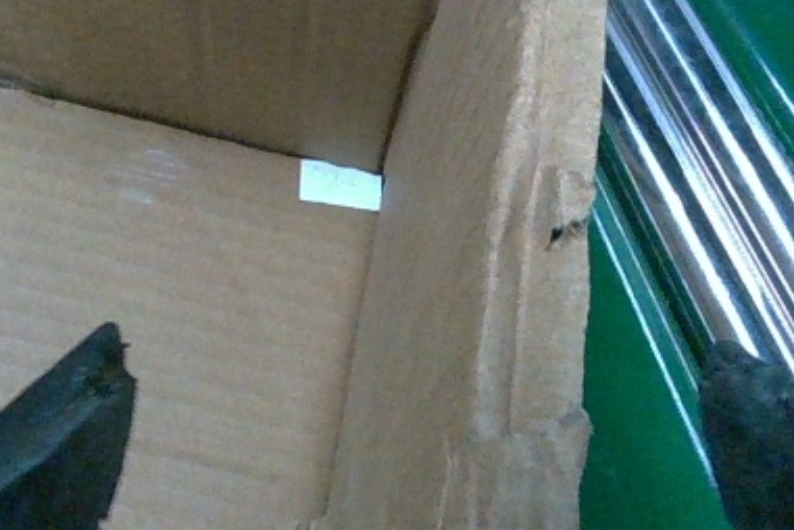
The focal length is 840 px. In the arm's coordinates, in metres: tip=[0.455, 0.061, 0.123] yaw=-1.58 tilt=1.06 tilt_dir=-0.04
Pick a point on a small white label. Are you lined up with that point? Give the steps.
Small white label: pixel (342, 184)
Spot straight below the gripper: (348, 516)
Offset right in the picture ~ -0.001 m
Offset up in the picture ~ 0.116 m
Picture right, in the arm's axes = (cos(yaw), sin(yaw)) = (cos(-1.58), sin(-1.58)) = (-0.009, -1.000)
Picture up, in the arm's axes = (-sin(yaw), cos(yaw)) = (1.000, -0.009)
Move = offset right * picture right + offset up * picture up = -0.001 * (-0.009, -1.000) + 0.116 * (1.000, -0.009) = (0.116, 0.000) m
New position = tip + move = (0.455, 0.061) + (0.116, 0.000) = (0.571, 0.061) m
Distance to move = sqrt(0.116**2 + 0.000**2) = 0.116 m
Lined up (within 0.02 m)? 0.116 >= 0.02, so no
